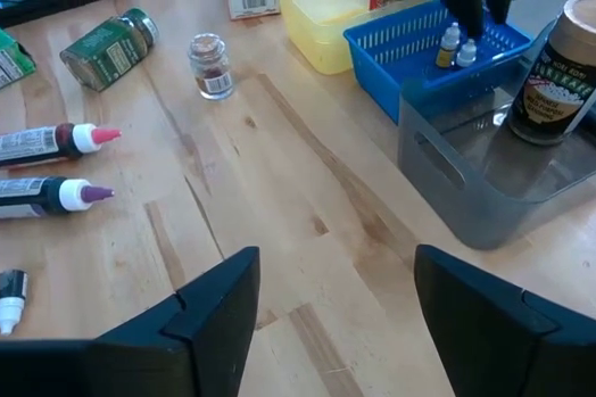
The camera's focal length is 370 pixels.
Passing an item from the spot of the white cap at pixel (10, 305) to the spot of the jar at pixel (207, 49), which image direction does it move: right or left?
[A] left
[B] right
[B]
When swapping the jar and the white cap at pixel (10, 305), which object travels toward the right of the frame: the white cap at pixel (10, 305) or the jar?
[A] the white cap
[B] the jar
[A]
